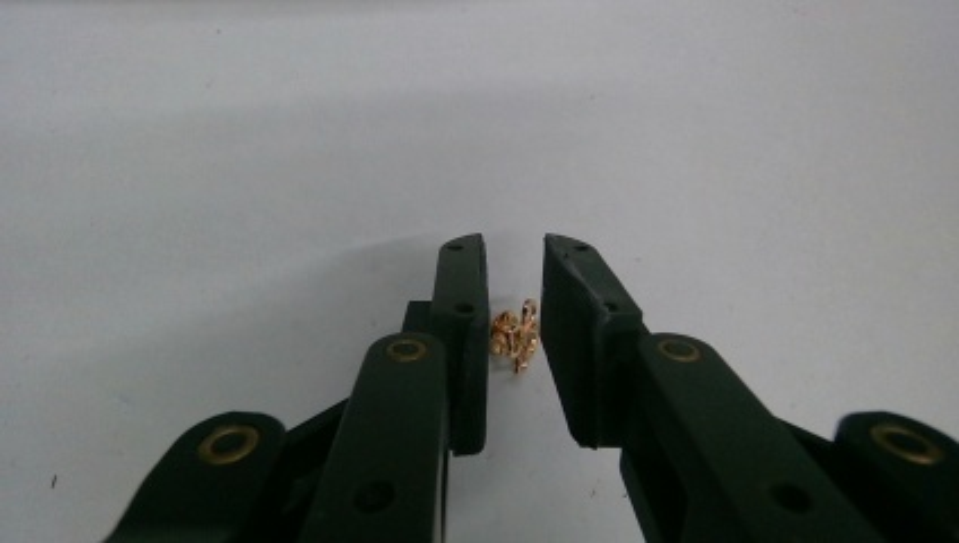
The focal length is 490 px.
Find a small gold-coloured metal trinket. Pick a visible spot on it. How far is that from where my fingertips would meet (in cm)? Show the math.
Where the fingertips would meet: at (523, 280), depth: about 11.2 cm
Small gold-coloured metal trinket: at (514, 333), depth: about 12.3 cm
Forward = object depth - fingertip depth = 12.3 - 11.2 = 1.1 cm
Right of the fingertips: about -0.1 cm
Down from the fingertips: about 1.3 cm
Straight-line distance = sqrt(forward^2 + right^2 + down^2) = sqrt(1.1^2 + (-0.1)^2 + 1.3^2) = 1.7 cm
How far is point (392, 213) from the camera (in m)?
0.128
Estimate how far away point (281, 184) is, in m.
0.122
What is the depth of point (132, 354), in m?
0.105
